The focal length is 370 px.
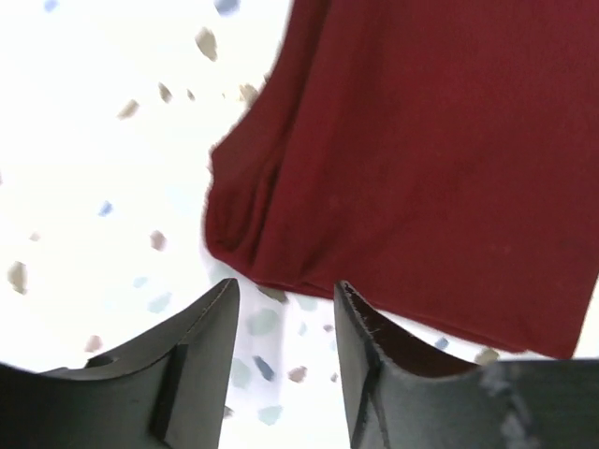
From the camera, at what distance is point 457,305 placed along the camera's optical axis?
8.18 inches

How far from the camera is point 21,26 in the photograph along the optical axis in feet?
0.613

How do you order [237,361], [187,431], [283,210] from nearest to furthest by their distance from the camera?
1. [187,431]
2. [283,210]
3. [237,361]

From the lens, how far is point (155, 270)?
0.199m

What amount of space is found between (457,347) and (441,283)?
4.9 centimetres

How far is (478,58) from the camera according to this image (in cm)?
20.3

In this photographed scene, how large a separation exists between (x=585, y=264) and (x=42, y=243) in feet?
1.011

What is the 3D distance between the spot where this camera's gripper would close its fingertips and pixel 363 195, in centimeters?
6.8

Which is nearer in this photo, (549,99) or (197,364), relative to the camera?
(197,364)

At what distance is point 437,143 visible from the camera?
0.189 metres

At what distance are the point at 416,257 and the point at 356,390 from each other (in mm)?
118

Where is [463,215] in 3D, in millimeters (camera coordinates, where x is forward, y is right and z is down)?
(198, 86, -7)

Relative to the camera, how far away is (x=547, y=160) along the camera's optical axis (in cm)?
20.4

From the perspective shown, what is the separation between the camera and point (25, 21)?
18.7 cm

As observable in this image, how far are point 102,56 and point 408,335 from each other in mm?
205

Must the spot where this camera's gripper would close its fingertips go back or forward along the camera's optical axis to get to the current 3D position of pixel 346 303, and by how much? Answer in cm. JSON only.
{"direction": "back", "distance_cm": 3.4}

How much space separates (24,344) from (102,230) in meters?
0.072

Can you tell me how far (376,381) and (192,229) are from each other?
0.154 m

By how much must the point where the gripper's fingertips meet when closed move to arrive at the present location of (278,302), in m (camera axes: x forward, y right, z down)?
(0.059, -0.007, 0.018)

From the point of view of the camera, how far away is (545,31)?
0.670 feet

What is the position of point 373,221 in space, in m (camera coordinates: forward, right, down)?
(0.189, 0.035, -0.003)

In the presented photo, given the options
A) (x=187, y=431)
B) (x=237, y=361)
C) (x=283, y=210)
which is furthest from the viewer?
(x=237, y=361)

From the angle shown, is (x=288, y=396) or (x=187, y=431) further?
(x=288, y=396)

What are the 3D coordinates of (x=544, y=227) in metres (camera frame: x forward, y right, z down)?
(0.209, 0.138, 0.000)

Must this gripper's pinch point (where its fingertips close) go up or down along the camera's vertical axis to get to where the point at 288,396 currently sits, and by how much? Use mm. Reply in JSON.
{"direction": "down", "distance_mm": 73}

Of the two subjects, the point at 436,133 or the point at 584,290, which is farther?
the point at 584,290

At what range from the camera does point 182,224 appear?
0.200 m
